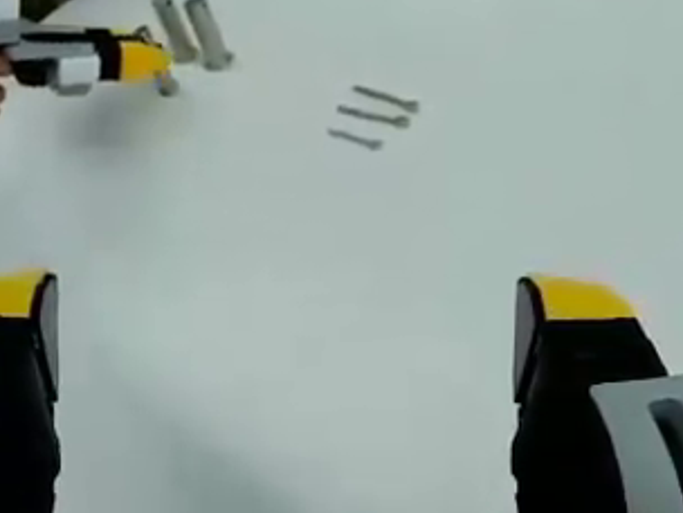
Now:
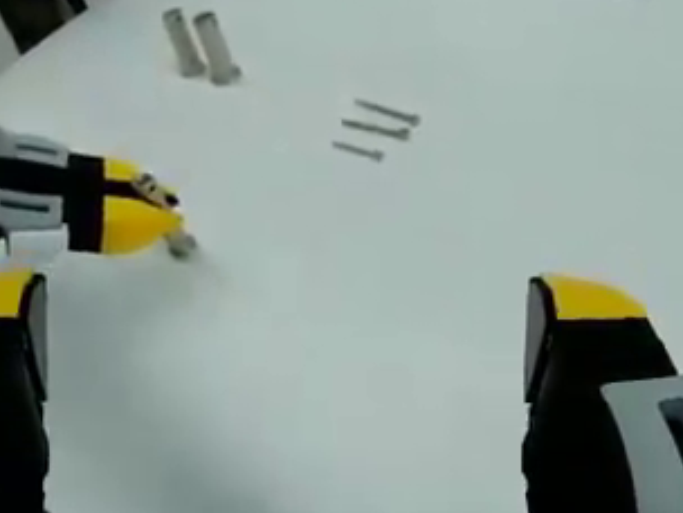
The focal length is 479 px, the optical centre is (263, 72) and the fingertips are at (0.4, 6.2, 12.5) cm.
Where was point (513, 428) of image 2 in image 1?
[502, 429]
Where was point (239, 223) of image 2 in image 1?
[232, 217]
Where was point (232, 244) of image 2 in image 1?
[226, 237]
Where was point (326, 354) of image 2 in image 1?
[322, 353]
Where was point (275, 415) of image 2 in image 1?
[270, 415]
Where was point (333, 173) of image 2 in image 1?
[328, 162]
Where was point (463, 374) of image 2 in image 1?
[455, 373]
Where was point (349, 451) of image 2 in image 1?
[343, 452]
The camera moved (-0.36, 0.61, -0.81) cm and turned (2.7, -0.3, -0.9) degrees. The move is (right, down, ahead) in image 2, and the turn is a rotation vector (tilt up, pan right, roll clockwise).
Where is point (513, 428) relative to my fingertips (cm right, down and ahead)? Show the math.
Match in image 1: (502, 429)
Lens distortion: too large to triangulate
Depth by eye ~ 13.9 cm
Right of the camera ~ 10.6 cm
Down from the camera ~ 15.1 cm
Offset = (right, down, depth) - fingertips = (10.6, 15.1, 13.9) - (0.4, 6.2, 12.5) = (10.2, 8.9, 1.4) cm
Would closing now pinch that exact spot? no
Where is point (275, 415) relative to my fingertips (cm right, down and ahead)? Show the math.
Match in image 1: (270, 415)
Lens distortion: large, but it has little effect on this depth
With the camera's turn undone = (270, 415) rotated by (-2.7, 0.3, 0.9) degrees = (267, 450)
Parallax in y = 450 - 415 = 35 px
Pixels from centre = 450 - 72 = 378 px
Depth = (focal length * move down - pixels from centre * move ahead) / parallax = (479 * 0.61 - 378 * (-0.81)) / 35 = (292.19 - (-306.18)) / 35 = 598.37 / 35 = 17.1 cm
Right of the camera ~ 0.5 cm
Down from the camera ~ 15.1 cm
Offset = (right, down, depth) - fingertips = (0.5, 15.1, 17.1) - (0.4, 6.2, 12.5) = (0.1, 8.9, 4.6) cm
Would closing now pinch that exact spot? no
